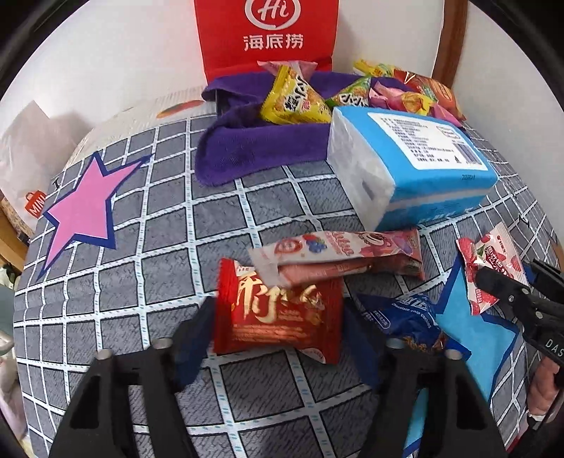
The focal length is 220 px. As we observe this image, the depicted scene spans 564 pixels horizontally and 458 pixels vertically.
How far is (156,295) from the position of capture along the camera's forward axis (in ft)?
0.39

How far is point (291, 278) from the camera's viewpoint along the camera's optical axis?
0.10m

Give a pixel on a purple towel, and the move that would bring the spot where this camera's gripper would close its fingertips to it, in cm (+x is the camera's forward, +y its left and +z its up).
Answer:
[247,148], offset (2.8, 2.4, 11.1)

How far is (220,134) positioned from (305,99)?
96 mm

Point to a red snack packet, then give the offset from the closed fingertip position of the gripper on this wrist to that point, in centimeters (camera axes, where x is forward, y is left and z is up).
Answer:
(279, 317), offset (-3.5, -0.1, 0.2)

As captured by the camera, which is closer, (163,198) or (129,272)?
(129,272)

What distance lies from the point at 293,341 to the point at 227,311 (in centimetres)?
3.5

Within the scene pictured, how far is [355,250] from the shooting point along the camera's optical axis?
0.10 meters

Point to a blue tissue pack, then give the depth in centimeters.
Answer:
(412, 166), 10.4 centimeters

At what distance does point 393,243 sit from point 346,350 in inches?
2.59

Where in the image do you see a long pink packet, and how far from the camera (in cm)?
(338, 247), 10.5 cm

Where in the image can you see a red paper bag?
(268,35)

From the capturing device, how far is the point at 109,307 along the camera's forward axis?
112 millimetres

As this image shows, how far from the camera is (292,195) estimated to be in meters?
0.16

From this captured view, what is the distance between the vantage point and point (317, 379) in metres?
0.10

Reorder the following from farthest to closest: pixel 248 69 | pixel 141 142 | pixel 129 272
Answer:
pixel 248 69, pixel 141 142, pixel 129 272

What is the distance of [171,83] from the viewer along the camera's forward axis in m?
0.31

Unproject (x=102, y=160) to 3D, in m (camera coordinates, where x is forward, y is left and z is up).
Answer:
(0.198, 0.229, 0.110)

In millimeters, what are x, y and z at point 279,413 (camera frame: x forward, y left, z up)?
(84, -1, -84)

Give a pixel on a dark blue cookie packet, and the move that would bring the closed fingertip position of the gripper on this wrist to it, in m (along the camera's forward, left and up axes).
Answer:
[405,317], offset (-0.030, -0.071, -0.006)

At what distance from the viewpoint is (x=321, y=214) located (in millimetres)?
153

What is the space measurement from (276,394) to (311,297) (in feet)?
0.18

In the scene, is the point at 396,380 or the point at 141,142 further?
the point at 141,142
